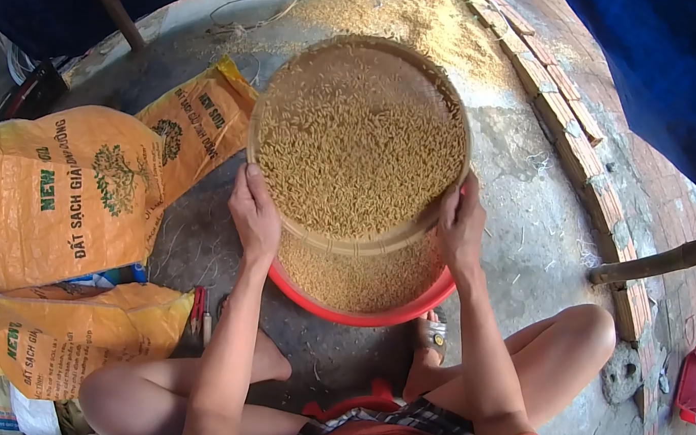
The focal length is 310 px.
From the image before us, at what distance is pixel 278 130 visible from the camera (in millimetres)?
336

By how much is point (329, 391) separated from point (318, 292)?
0.230 meters

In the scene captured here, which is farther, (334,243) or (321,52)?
(334,243)

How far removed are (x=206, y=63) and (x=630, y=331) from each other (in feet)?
5.311

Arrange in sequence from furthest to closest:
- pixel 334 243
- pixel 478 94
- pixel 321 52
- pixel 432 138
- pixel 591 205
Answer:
pixel 478 94, pixel 591 205, pixel 334 243, pixel 432 138, pixel 321 52

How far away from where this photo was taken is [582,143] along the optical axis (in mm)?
777

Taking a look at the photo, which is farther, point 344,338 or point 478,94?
point 478,94

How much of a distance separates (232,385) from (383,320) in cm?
29.6

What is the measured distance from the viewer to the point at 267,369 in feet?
1.797

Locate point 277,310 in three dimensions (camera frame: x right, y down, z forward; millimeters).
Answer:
(-159, 208, 669)

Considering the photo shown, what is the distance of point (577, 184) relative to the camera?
784 millimetres

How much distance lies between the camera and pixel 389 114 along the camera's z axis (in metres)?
0.335

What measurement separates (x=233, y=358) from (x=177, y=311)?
1.234 feet

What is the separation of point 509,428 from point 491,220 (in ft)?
1.925

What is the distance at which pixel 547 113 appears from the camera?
0.857 m

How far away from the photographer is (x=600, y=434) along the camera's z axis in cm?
52.8

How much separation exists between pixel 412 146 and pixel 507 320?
1.842ft

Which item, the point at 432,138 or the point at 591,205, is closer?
the point at 432,138

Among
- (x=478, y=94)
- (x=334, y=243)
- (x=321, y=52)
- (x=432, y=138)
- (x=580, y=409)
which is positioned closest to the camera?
(x=321, y=52)

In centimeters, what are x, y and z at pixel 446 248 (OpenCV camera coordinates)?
(12.0, 3.6, 36.7)

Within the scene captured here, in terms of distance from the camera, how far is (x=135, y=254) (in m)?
0.559

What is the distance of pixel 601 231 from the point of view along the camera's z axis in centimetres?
72.3

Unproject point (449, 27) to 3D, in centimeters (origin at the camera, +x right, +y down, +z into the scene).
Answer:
(38.2, -72.6, 98.3)
